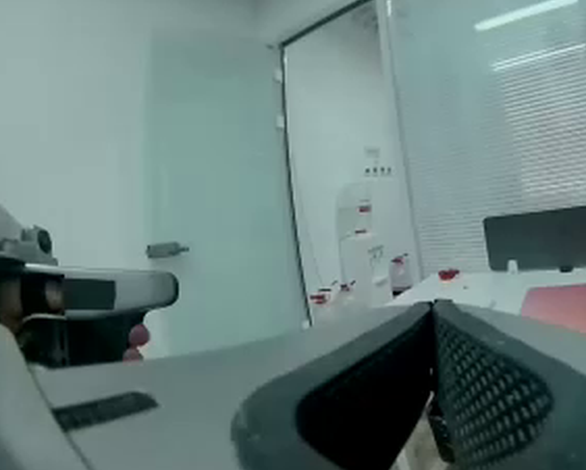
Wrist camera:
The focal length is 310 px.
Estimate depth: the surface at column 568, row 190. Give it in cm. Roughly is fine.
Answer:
Somewhere near 86 centimeters.
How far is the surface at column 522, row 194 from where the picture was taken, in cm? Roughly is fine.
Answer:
It's roughly 101 centimeters from the lens.
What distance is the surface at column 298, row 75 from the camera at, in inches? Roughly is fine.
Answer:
Depth: 96 inches.
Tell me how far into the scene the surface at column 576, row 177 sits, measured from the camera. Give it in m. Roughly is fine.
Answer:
Approximately 0.82 meters.
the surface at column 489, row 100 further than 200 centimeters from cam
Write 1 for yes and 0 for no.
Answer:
0
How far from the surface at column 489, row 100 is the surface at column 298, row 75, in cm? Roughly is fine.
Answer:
177 centimeters or so.
